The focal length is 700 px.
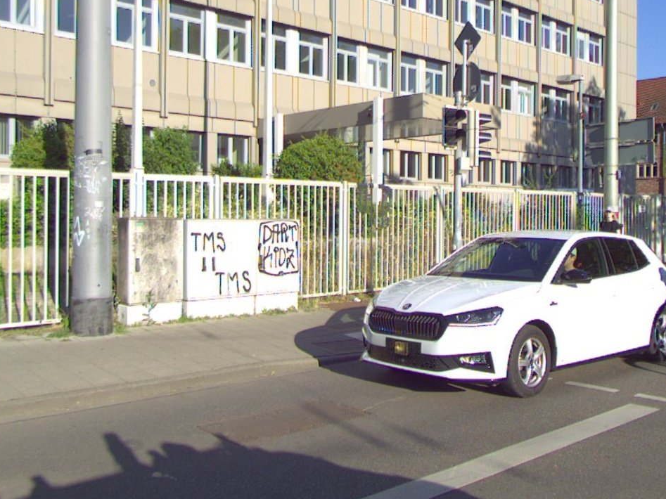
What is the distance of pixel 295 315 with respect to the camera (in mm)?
10211

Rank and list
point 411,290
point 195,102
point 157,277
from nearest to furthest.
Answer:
1. point 411,290
2. point 157,277
3. point 195,102

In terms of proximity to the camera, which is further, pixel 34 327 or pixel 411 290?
pixel 34 327

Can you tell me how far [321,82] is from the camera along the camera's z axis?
112 feet

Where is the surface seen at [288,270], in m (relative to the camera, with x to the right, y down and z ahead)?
(-0.68, 0.30, 10.67)

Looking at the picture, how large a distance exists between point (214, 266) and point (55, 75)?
18.9 meters

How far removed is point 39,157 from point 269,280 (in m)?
5.59

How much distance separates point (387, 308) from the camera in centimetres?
668

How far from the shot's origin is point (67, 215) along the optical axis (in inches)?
347

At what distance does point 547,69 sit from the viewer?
47616 mm

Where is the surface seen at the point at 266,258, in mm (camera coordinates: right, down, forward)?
(-991, 126, 10298)

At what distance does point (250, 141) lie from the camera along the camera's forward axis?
103 ft

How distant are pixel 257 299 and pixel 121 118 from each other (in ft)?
62.4

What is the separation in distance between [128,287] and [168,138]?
1691 cm

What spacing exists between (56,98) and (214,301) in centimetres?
1866

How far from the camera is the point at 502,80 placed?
44.0m

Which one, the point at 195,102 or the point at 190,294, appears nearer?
the point at 190,294

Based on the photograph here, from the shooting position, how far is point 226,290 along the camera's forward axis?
32.7ft

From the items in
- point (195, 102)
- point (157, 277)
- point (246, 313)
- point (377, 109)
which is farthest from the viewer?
point (195, 102)

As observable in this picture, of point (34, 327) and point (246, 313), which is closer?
point (34, 327)

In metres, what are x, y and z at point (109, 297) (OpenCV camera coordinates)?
(-2.75, 0.57, 8.56)

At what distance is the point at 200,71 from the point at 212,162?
3.79 meters

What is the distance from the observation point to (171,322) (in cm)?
927
